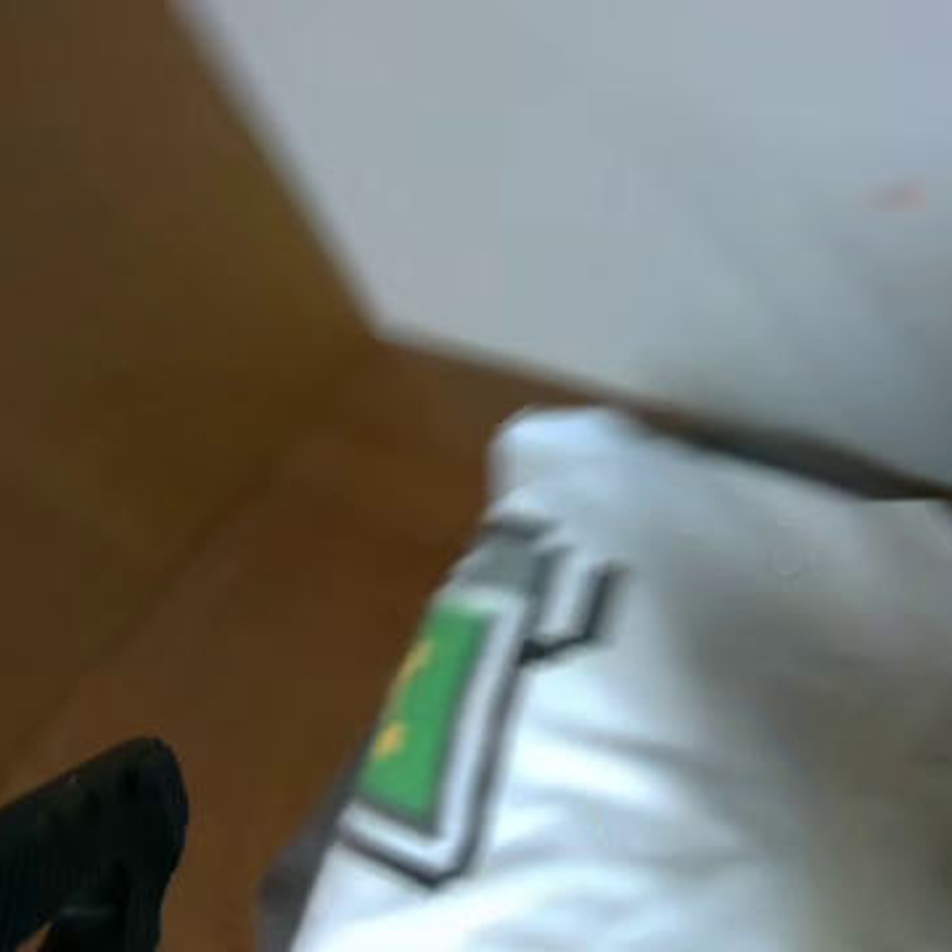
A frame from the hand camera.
Measured against the claw, the white cloth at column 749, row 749 lies right.
The forward offset of the white cloth from the gripper's fingertips along the gripper's axis is 11.6cm.
